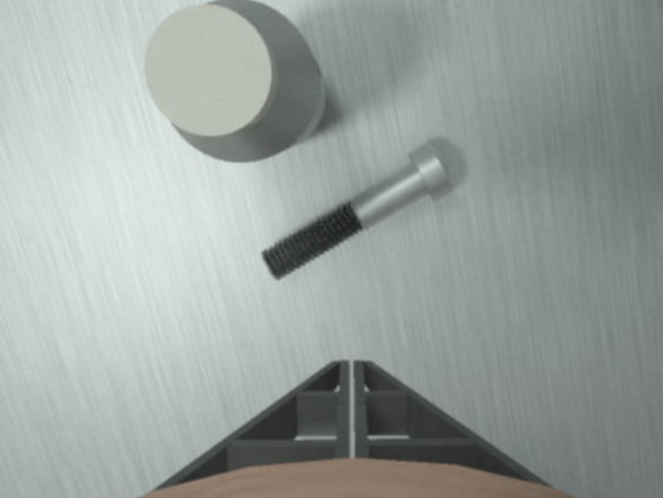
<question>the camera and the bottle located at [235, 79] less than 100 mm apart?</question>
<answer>no</answer>
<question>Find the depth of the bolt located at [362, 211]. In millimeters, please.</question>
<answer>Looks like 250 mm.</answer>
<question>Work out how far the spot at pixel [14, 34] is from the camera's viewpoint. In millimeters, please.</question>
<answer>257 mm, roughly.</answer>
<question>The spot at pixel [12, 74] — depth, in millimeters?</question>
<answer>261 mm.</answer>
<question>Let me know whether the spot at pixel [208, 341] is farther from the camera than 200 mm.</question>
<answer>yes</answer>
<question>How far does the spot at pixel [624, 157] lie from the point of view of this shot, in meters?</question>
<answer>Roughly 0.262 m.</answer>
